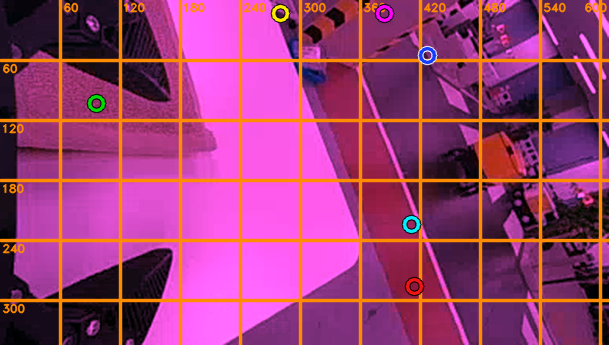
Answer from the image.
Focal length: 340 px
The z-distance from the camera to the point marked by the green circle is 22 cm.
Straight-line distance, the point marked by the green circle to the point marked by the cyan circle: 273 cm.
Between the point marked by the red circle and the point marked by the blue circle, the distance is 513 cm.
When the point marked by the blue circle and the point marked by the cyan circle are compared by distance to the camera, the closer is the point marked by the cyan circle.
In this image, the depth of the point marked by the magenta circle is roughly 228 cm.
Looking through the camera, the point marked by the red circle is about 234 cm away.
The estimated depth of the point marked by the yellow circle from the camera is 225 cm.
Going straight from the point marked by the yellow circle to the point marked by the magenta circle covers 70 cm.
